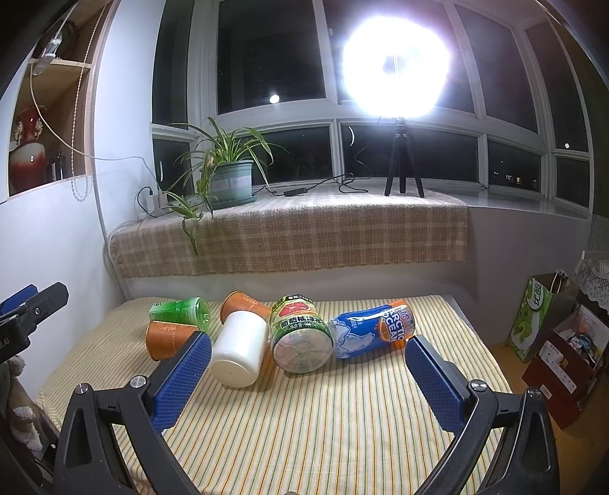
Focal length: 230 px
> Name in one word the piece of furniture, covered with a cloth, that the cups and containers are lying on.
Table
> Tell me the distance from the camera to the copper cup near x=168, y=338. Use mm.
310 mm
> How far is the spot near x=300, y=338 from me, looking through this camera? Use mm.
284 mm
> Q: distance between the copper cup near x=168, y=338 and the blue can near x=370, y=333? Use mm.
309 mm
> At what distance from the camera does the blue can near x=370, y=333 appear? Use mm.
311 mm
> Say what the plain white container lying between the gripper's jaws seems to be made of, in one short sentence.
It seems to be made of plastic.
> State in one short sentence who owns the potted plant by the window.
I can't tell from the photo who owns the plant.
